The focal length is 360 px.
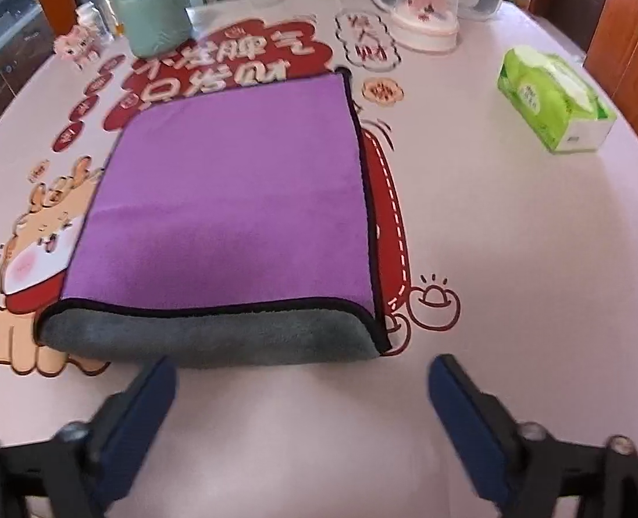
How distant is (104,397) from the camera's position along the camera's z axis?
0.234m

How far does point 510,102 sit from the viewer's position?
0.381 meters

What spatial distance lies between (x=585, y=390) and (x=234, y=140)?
1.348 ft

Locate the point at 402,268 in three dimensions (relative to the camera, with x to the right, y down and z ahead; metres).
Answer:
(0.067, 0.008, 0.278)

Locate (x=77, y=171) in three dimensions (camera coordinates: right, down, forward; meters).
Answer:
(-0.301, -0.110, 0.360)

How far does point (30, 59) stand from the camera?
1.140 meters

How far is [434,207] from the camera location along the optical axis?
30.5 cm

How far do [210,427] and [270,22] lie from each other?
597 millimetres

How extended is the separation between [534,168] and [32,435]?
56.7 centimetres

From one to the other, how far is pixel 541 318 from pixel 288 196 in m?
0.244

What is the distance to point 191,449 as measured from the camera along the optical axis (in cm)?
21.7

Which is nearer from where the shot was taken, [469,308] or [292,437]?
[292,437]

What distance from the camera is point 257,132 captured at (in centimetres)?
35.6

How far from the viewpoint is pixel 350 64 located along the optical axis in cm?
42.3

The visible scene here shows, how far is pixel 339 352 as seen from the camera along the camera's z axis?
0.233 m

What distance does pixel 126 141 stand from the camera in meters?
0.370

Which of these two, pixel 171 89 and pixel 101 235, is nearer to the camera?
pixel 101 235

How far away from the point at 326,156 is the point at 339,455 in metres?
0.260

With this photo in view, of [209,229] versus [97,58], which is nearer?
[209,229]

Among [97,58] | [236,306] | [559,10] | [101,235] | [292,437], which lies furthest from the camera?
[559,10]

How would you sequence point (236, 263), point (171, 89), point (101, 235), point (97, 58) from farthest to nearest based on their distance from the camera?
point (97, 58), point (171, 89), point (101, 235), point (236, 263)

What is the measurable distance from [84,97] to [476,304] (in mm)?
624

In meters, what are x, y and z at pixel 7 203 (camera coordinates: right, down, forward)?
(-0.431, -0.078, 0.349)
